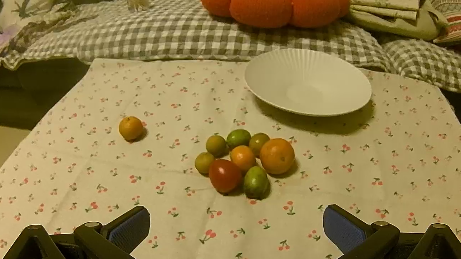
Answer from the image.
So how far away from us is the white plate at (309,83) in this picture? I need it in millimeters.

~465 millimeters.

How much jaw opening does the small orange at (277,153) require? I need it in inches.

~1.6 inches.

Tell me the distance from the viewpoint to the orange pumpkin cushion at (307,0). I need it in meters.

~0.470 meters.

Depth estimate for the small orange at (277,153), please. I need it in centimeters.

~30.5 centimeters.

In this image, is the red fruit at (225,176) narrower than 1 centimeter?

No.

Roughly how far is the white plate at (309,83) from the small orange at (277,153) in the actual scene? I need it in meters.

~0.218 meters.

